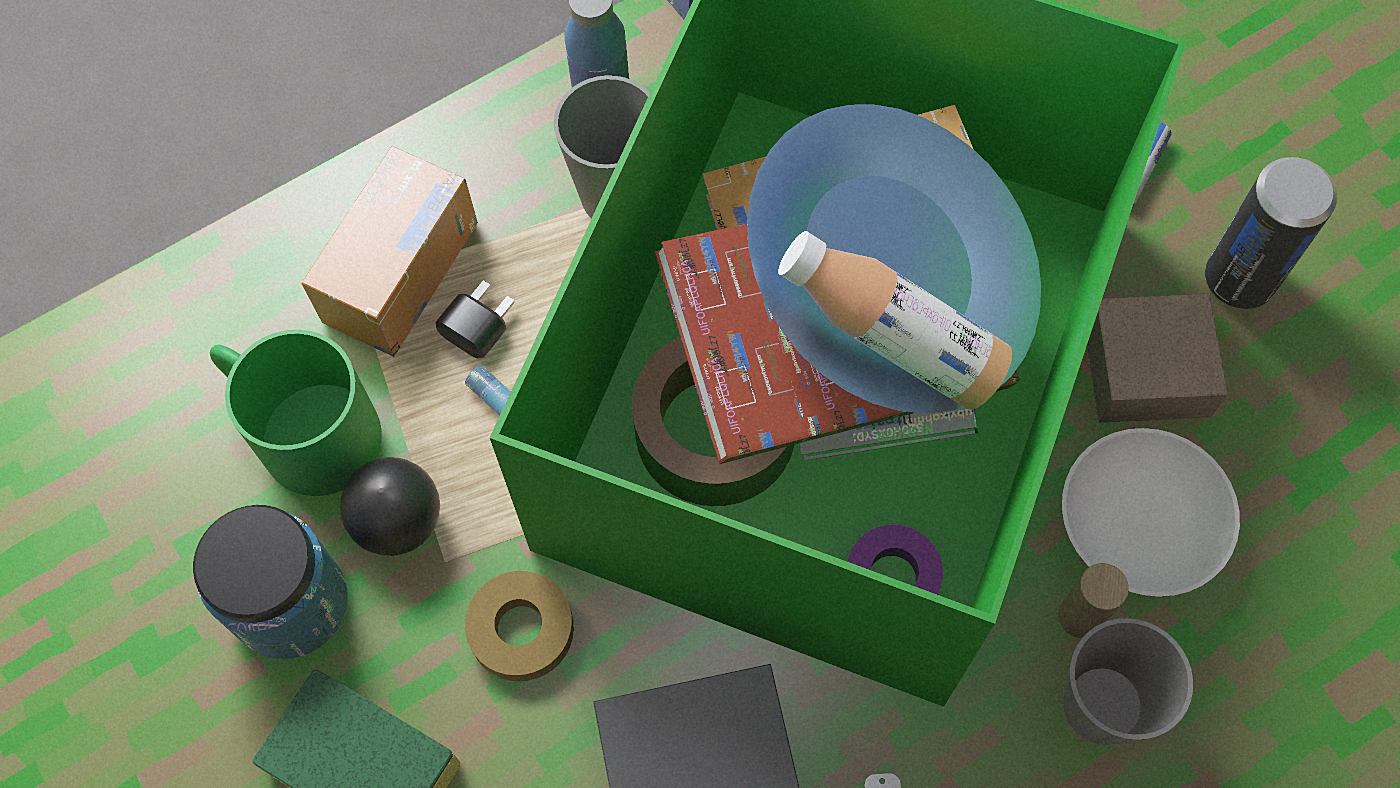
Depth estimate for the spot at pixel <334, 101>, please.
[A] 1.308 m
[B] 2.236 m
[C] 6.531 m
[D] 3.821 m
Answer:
B
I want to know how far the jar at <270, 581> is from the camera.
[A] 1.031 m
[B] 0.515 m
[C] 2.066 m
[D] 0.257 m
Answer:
A
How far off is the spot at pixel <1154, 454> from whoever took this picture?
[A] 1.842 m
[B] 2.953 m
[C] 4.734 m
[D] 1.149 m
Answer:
D
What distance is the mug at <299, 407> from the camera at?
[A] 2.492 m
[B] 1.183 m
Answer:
B
